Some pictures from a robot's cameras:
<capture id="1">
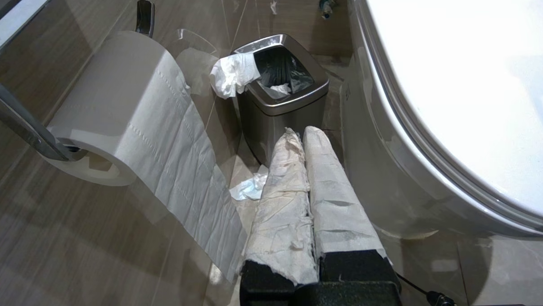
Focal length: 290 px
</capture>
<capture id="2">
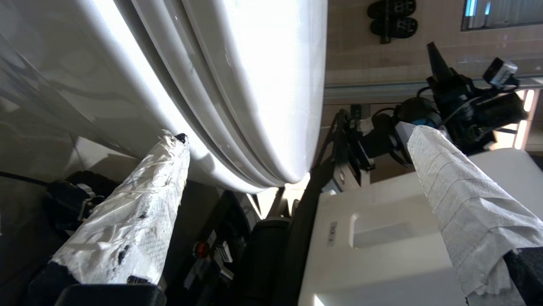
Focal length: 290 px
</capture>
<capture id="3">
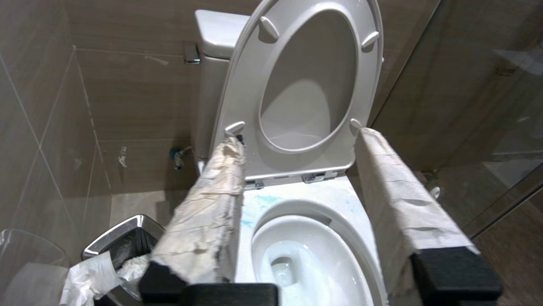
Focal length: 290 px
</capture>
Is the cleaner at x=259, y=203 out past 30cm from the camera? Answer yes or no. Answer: Yes.
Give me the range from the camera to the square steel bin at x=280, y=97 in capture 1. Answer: Roughly 60.2cm.
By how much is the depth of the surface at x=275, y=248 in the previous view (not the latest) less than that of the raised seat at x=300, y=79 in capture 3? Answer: 17.2cm.
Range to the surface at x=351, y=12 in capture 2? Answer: Roughly 148.5cm.
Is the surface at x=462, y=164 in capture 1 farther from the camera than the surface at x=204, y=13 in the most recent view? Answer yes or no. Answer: No.
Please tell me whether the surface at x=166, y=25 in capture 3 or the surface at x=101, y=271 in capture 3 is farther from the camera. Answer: The surface at x=166, y=25 in capture 3.
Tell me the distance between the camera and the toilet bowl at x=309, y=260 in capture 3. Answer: Roughly 77.1cm.
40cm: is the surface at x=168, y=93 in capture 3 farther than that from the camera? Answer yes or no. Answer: Yes.
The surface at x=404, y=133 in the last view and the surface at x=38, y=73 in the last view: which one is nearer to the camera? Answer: The surface at x=38, y=73 in the last view.
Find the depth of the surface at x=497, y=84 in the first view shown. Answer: Roughly 39.7cm.
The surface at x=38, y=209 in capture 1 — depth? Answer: Roughly 22.5cm.
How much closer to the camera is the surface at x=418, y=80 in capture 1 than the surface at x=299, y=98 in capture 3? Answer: 24.2cm.
